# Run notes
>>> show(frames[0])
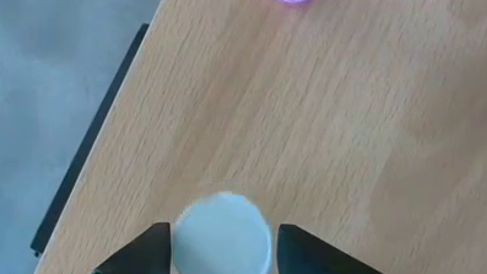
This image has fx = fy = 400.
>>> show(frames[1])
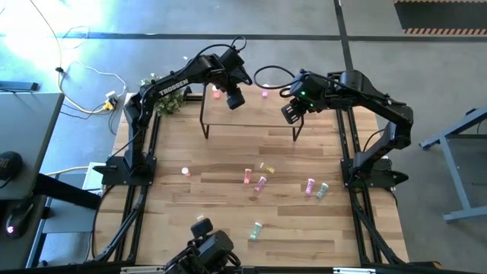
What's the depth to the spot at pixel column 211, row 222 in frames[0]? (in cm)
~9.9 cm.
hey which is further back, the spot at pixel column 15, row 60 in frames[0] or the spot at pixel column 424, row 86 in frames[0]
The spot at pixel column 15, row 60 in frames[0].
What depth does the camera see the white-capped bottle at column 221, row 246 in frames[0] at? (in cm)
~9.7 cm.
